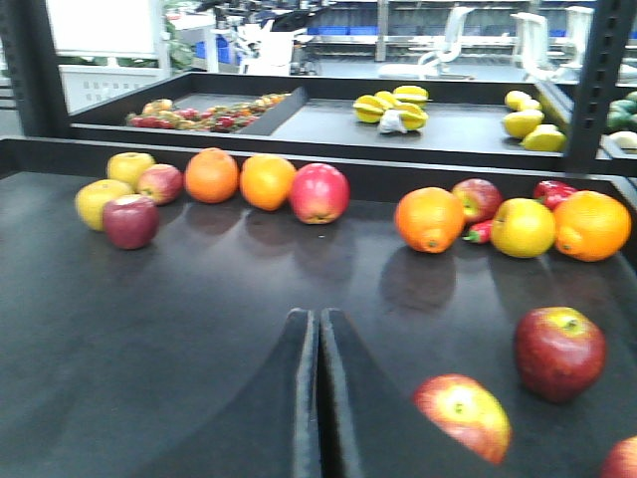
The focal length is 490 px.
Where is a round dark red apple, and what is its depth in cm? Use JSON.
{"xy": [131, 216], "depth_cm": 70.5}
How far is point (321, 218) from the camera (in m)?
0.791
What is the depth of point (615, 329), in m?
0.561
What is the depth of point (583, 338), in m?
0.428
